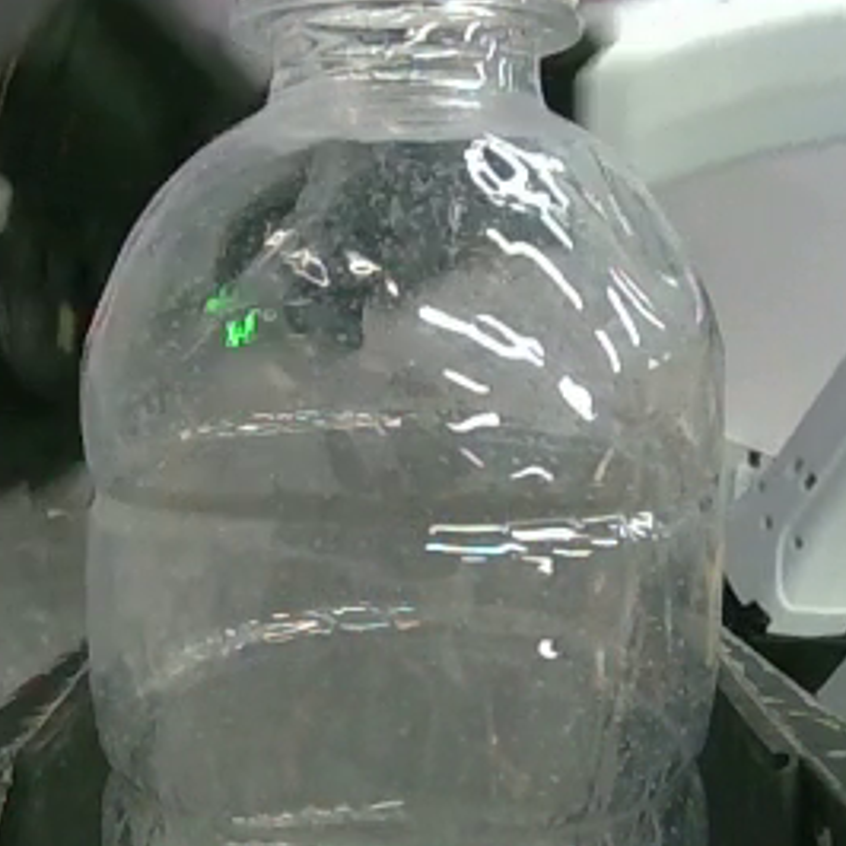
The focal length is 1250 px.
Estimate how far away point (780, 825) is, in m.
0.102
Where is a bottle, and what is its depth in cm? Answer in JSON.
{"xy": [405, 351], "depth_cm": 9.2}
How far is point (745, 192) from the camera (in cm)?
79.4
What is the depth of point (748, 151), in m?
0.352
